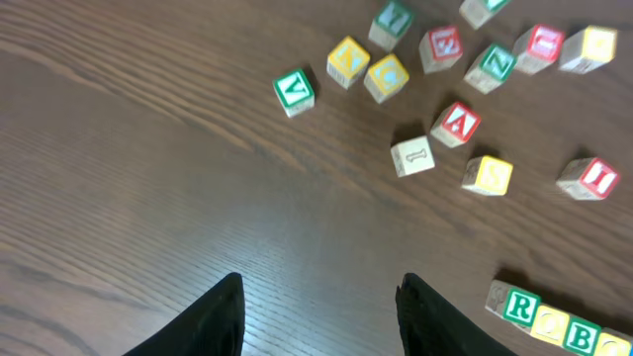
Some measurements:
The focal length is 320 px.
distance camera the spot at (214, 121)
32.8 centimeters.
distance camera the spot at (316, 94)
33.1 centimeters.
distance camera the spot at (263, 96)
33.0 centimeters.
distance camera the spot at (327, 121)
33.0 centimeters.
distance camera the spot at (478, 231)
32.5 centimeters.
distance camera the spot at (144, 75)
33.0 centimeters.
